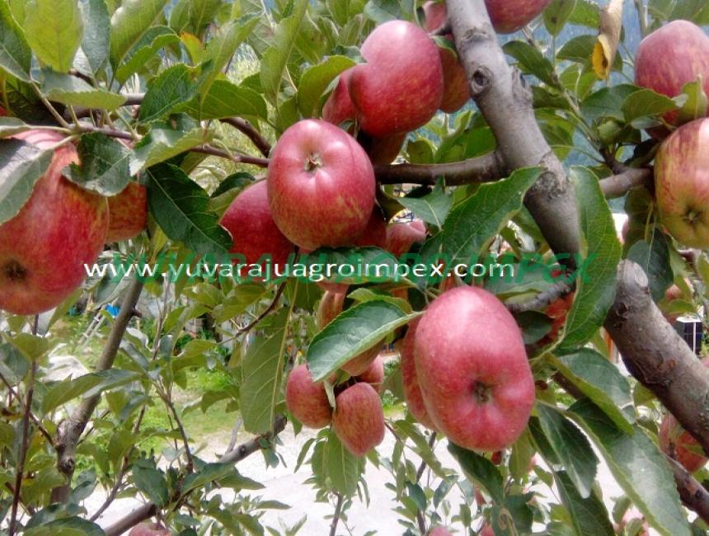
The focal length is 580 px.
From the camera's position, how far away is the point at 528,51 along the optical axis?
0.69 metres

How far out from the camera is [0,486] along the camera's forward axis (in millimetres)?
1004

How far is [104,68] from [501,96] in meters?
0.38

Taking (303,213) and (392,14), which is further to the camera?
(392,14)

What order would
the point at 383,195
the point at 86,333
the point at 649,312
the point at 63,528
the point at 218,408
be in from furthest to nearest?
the point at 218,408
the point at 86,333
the point at 63,528
the point at 383,195
the point at 649,312

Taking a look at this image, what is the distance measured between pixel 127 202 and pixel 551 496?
11.9ft

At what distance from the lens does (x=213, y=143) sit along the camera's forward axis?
1.99ft

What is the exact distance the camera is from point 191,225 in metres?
0.54

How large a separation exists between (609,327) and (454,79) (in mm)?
336

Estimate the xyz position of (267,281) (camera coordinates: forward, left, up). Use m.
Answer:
(0.66, 0.10, -0.02)

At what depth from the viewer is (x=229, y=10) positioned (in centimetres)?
98

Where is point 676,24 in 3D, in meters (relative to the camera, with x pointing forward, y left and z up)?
(0.73, -0.40, 0.30)

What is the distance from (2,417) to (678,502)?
108 cm

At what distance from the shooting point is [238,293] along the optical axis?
2.45ft

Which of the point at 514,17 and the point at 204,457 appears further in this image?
the point at 204,457

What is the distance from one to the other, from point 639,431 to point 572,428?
54 mm

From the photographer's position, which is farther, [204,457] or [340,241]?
[204,457]

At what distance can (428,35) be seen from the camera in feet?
2.02

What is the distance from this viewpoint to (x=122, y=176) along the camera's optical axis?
0.50 m

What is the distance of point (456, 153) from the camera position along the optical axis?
0.69 m

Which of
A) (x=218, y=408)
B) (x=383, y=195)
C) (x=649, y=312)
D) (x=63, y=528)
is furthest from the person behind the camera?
(x=218, y=408)

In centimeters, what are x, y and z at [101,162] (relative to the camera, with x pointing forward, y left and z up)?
(51, 22, 9)

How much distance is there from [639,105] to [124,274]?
0.67 meters
